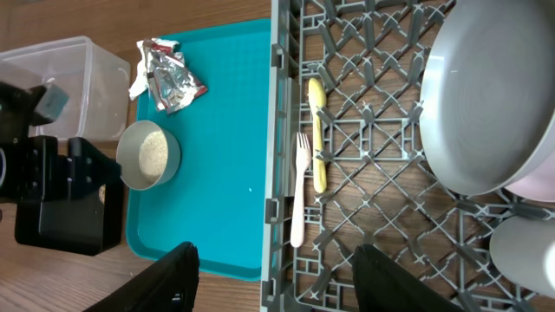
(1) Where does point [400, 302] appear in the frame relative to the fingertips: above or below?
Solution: Below.
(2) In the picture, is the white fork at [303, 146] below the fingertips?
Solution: No.
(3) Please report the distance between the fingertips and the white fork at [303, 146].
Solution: 0.300 m.
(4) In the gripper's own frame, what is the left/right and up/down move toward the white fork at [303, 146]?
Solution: 0.038 m right, then 0.079 m down.
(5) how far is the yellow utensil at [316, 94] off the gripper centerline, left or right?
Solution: 0.055 m right.
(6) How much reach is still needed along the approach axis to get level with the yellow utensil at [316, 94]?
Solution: 0.312 m.
